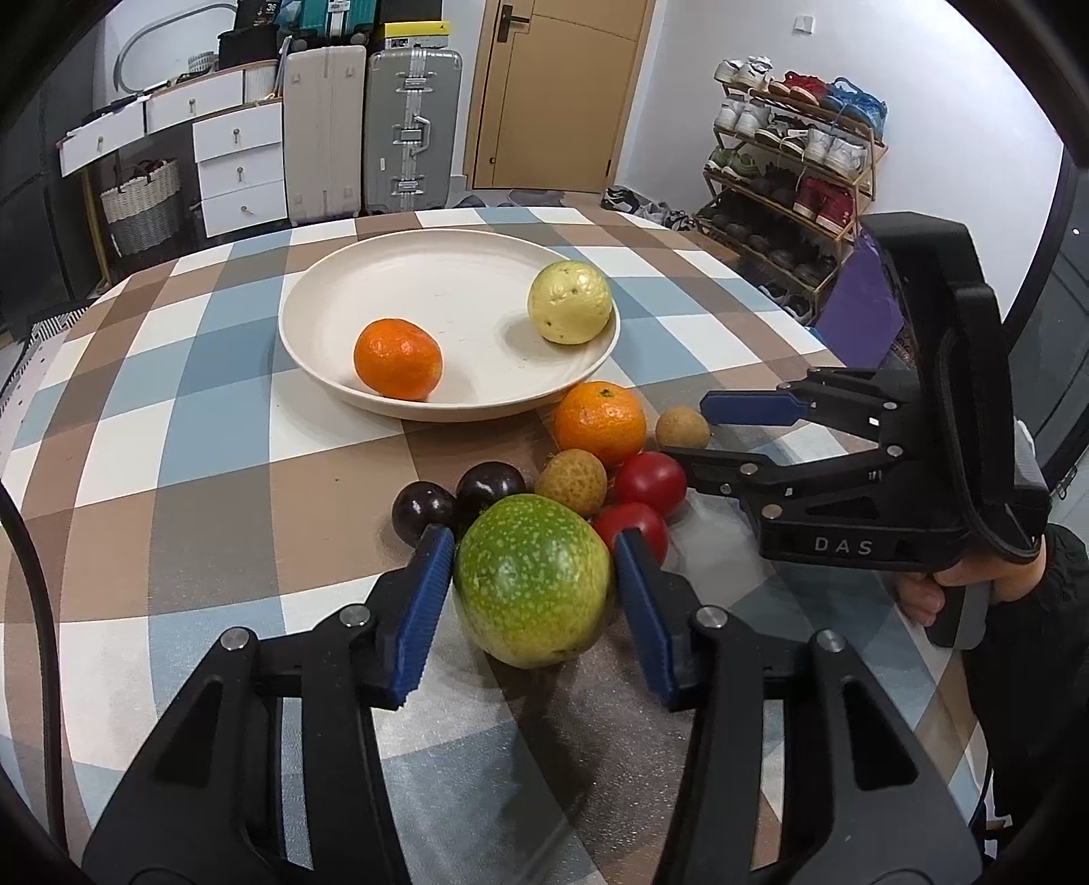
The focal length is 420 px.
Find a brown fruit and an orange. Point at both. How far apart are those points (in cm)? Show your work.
Brown fruit: pixel (576, 480), depth ≈ 16.7 cm
Orange: pixel (399, 361), depth ≈ 18.6 cm
Gap across the image ≈ 9.5 cm
Depth gap = 18.6 − 16.7 = 1.9 cm
Total distance = √(gap across the image² + depth gap²) = √(9.5² + 1.9²) = 9.7 cm
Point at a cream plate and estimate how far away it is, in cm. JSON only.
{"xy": [459, 284], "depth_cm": 30.8}
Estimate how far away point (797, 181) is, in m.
1.23
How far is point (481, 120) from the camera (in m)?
1.86
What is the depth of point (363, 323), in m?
0.26
